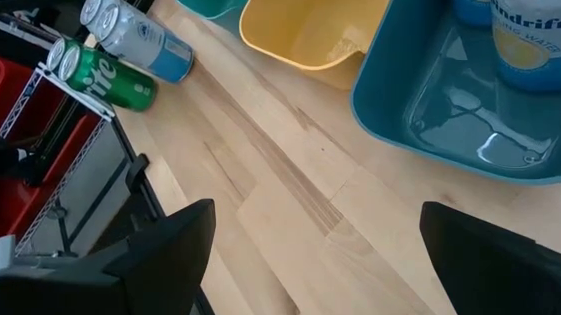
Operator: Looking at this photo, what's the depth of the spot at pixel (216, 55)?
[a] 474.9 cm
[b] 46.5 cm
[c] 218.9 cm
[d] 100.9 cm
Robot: [b] 46.5 cm
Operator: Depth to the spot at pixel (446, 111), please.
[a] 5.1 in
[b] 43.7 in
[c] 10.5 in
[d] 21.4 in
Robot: [c] 10.5 in
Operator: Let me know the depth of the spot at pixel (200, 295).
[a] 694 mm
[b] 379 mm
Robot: [b] 379 mm
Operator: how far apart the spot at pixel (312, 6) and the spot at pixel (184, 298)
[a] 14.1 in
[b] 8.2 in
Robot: [a] 14.1 in
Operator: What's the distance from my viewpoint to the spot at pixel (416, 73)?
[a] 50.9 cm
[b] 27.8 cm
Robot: [b] 27.8 cm
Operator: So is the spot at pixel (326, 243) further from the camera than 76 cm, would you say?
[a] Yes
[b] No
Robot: [b] No
